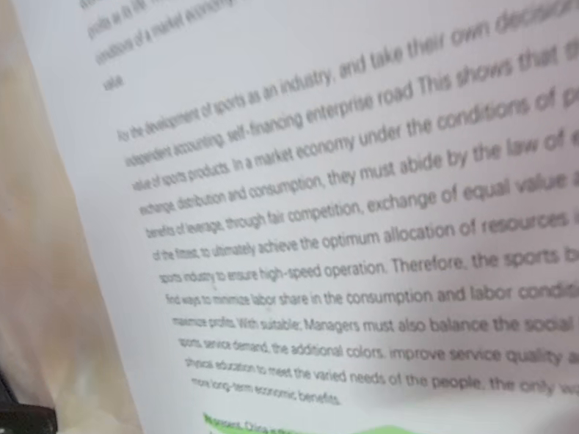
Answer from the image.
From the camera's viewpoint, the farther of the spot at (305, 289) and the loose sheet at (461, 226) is the spot at (305, 289).
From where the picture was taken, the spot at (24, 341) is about 23.5 cm away.
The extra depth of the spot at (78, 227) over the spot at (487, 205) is 9.5 cm.
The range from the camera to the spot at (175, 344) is 16.6 cm.
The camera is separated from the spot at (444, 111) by 9.3 cm.
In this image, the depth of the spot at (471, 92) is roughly 8.8 cm.
